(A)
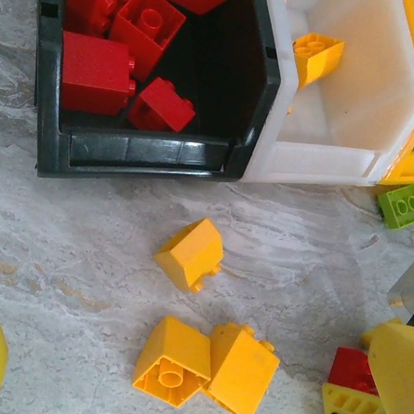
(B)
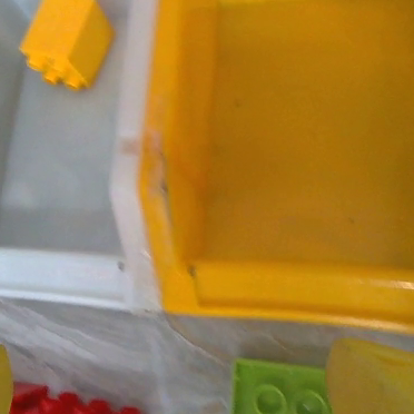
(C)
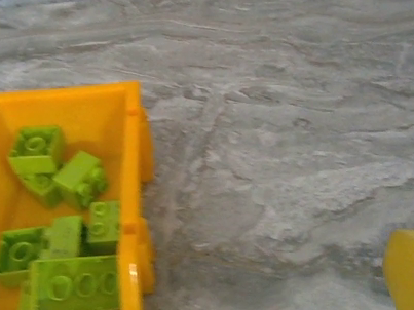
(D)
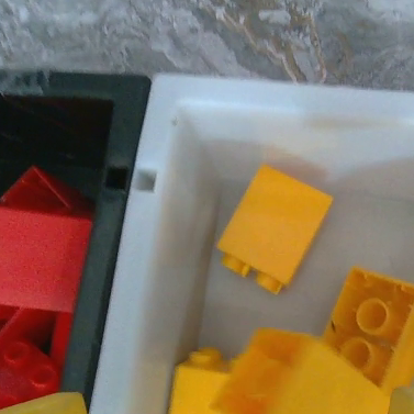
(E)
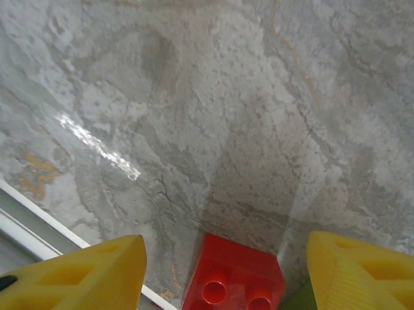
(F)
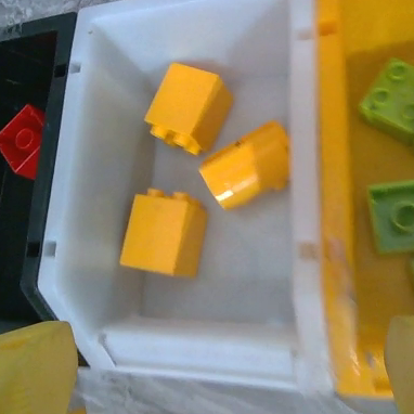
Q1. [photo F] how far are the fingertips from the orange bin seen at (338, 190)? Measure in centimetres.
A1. 7.8

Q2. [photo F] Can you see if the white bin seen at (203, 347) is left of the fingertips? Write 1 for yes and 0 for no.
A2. 1

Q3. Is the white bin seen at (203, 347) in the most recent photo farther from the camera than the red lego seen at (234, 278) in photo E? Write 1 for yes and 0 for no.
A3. 1

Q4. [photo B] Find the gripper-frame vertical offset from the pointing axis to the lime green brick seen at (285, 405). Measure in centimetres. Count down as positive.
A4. +8.1

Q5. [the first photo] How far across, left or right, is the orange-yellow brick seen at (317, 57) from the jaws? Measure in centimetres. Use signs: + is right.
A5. +9.7

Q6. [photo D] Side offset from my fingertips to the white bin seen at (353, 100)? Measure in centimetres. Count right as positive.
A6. +3.4

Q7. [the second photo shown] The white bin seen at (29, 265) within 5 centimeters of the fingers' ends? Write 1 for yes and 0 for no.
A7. 0

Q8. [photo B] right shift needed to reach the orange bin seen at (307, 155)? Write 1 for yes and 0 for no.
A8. 1

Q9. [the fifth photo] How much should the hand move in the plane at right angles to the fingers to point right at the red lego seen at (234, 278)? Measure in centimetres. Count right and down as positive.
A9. (+0.3, +1.1)

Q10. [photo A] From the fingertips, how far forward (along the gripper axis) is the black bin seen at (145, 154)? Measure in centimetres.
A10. 12.2

